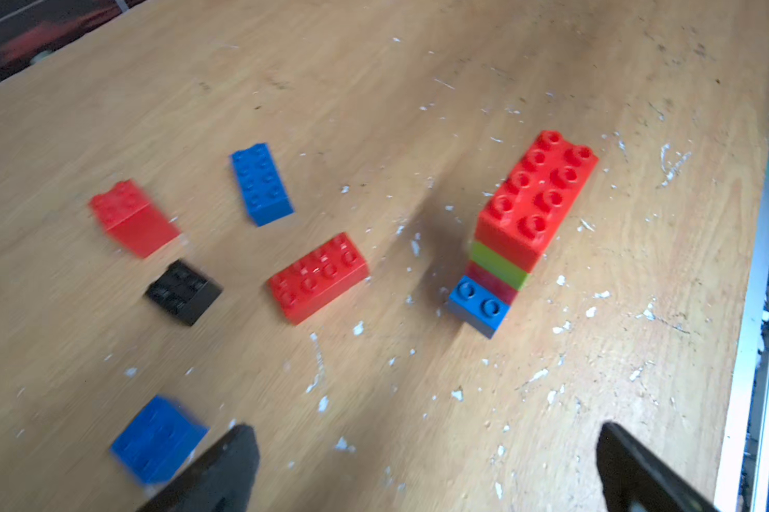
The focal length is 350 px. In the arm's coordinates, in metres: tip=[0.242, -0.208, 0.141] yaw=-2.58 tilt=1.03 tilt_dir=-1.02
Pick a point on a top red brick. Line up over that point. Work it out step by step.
Top red brick: at (526, 211)
Going straight down, the gripper lands at: (417, 457)
Offset right in the image ≈ 0.048 m
Offset up in the image ≈ 0.084 m
Image right, in the arm's axes = (cos(yaw), sin(yaw)) = (cos(-2.58), sin(-2.58)) = (-0.846, -0.533)
Image up, in the arm's axes = (-sin(yaw), cos(yaw)) = (0.533, -0.846)
Move = offset right × image right + offset up × image up = 0.048 × (-0.846, -0.533) + 0.084 × (0.533, -0.846) = (0.004, -0.097) m
Goal = tip + move = (0.242, -0.208) + (0.004, -0.097) = (0.246, -0.305) m
Length of the move = √(0.004² + (-0.097)²) = 0.097 m
Lined up already (within 0.02 m)? 0.097 ≥ 0.02, so no
